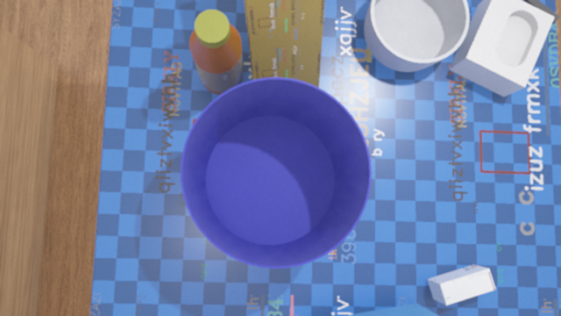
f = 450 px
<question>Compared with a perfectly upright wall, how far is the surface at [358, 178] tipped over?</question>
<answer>3°</answer>
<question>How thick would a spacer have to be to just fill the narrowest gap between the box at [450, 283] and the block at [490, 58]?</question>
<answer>20.6 cm</answer>
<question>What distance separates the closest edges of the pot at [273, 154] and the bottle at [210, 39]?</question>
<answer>2.8 cm</answer>
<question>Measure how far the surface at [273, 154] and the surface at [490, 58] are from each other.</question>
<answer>26.9 cm</answer>
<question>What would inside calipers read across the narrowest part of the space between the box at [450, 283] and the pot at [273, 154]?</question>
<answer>13.4 cm</answer>
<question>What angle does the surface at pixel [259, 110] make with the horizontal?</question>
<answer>84°</answer>
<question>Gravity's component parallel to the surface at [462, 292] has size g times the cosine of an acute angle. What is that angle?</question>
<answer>90°</answer>
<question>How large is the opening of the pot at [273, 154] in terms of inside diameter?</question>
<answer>16.5 cm</answer>
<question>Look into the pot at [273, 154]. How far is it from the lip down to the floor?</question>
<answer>12.0 cm</answer>
